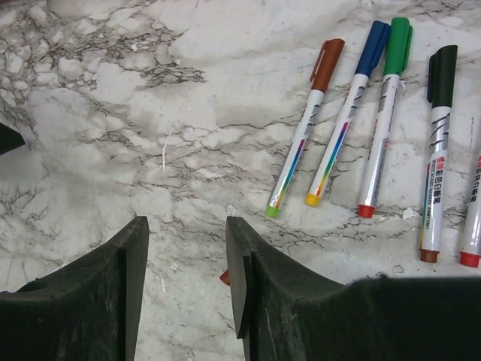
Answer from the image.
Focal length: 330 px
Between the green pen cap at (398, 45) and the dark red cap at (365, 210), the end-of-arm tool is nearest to the dark red cap.
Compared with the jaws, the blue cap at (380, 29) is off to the right.
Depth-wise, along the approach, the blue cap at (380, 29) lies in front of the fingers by 147mm.
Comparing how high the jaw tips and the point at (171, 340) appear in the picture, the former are higher.
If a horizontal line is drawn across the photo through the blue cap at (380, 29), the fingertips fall below it.
